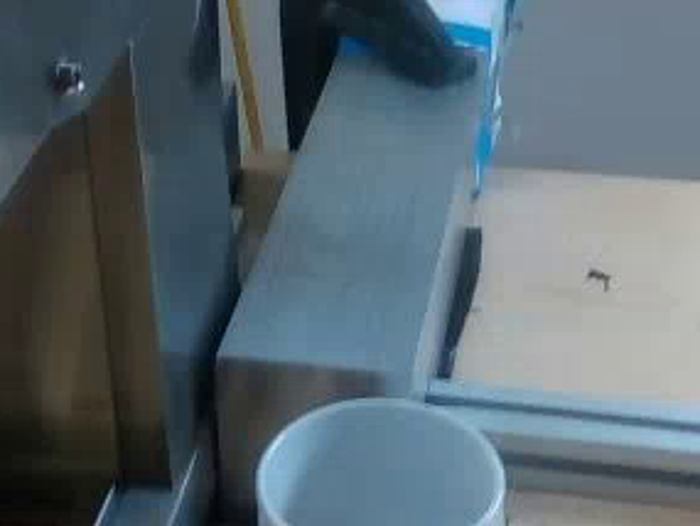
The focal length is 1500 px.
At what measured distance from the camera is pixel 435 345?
65.4 centimetres

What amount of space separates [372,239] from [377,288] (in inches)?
1.49

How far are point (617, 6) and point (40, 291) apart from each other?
3.133ft

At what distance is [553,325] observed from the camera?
2.366 ft

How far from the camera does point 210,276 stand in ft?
1.91

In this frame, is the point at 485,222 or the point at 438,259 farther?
the point at 485,222

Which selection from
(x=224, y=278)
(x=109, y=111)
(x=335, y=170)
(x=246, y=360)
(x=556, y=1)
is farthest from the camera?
(x=556, y=1)

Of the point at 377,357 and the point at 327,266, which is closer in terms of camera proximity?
the point at 377,357

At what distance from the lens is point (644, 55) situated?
1388 millimetres

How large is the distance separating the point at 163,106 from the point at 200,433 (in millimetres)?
134

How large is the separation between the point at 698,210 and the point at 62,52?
0.48m

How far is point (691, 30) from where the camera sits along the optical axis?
4.493 ft

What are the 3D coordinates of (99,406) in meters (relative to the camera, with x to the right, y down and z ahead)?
(-0.090, 0.051, 0.532)

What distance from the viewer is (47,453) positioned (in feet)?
1.79

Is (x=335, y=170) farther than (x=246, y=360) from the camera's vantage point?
Yes

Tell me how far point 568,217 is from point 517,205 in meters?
0.03

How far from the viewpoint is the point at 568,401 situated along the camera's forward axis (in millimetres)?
631

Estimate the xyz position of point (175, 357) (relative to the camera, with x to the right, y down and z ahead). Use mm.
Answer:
(-63, 34, 537)

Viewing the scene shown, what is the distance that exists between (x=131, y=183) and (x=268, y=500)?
112 mm

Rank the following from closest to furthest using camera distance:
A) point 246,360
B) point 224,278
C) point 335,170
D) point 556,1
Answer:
1. point 246,360
2. point 224,278
3. point 335,170
4. point 556,1

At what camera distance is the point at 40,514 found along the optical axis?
526 millimetres

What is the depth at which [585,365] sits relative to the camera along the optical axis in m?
0.69

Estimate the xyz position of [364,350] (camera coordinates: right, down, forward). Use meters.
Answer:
(0.006, 0.033, 0.570)
